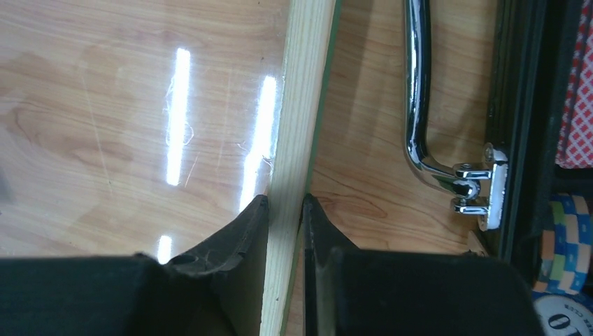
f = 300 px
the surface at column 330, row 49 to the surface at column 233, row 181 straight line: 9.2 cm.
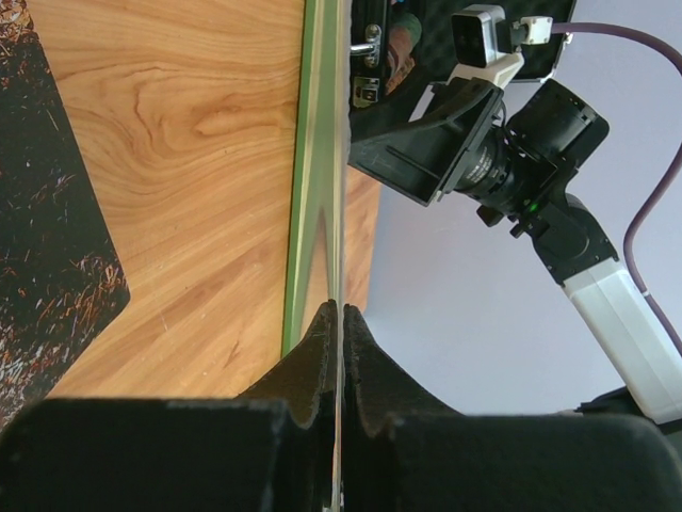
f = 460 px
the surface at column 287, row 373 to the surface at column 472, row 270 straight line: 73.6 cm.
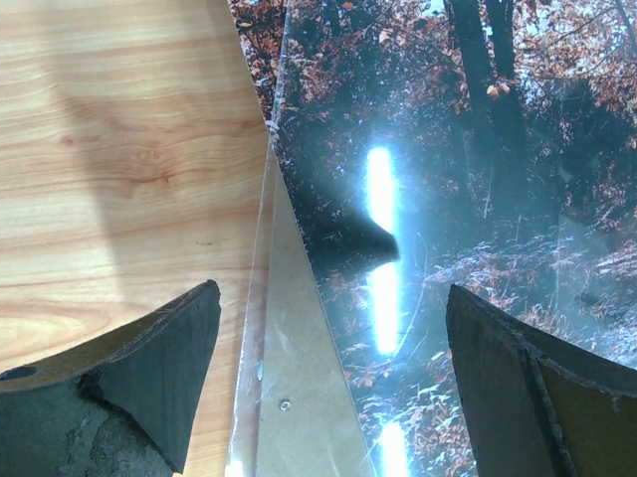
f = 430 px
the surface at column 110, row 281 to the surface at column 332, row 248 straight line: 8.8 cm.
